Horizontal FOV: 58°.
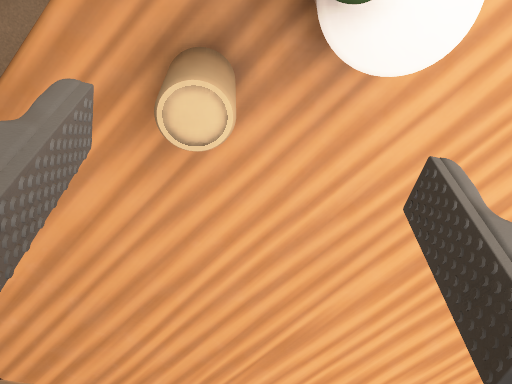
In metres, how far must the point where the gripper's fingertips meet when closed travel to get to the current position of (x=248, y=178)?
0.43

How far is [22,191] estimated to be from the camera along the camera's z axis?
3.72 inches

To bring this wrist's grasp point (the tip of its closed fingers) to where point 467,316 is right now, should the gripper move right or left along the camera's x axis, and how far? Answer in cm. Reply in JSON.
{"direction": "right", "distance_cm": 5.0}

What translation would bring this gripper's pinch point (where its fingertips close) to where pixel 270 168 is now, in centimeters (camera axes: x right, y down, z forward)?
(1.6, -1.7, 42.9)

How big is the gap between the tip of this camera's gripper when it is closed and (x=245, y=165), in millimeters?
426

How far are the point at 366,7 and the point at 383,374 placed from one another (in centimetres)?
64.2

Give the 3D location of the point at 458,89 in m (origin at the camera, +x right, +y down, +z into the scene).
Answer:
(0.235, -0.119, 0.532)

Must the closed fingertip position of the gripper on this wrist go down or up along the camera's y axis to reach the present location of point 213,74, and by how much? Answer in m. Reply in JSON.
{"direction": "up", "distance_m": 0.096}

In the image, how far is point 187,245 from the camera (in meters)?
0.63

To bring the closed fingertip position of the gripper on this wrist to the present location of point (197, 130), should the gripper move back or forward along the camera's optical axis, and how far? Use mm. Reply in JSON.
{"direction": "forward", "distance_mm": 290}

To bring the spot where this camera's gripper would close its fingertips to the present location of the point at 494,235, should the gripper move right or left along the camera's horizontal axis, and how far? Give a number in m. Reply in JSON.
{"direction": "right", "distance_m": 0.057}

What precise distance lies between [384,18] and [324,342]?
1.751ft

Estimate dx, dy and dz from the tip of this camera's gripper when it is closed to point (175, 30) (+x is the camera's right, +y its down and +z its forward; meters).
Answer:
(-0.086, -0.157, 0.338)

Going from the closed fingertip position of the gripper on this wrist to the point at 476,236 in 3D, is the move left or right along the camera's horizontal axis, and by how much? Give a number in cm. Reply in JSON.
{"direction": "right", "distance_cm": 5.3}

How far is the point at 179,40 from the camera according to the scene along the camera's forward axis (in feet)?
1.60

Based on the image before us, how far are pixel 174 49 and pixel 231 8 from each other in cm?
7.5

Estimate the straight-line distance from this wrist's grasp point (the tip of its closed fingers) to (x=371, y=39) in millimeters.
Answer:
285

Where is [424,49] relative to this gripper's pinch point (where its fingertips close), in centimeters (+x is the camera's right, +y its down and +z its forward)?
(14.3, -11.0, 24.8)

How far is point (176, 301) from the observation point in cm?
68.4

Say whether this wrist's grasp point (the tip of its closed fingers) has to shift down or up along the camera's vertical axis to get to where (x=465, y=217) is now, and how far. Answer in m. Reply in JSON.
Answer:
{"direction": "down", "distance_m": 0.019}
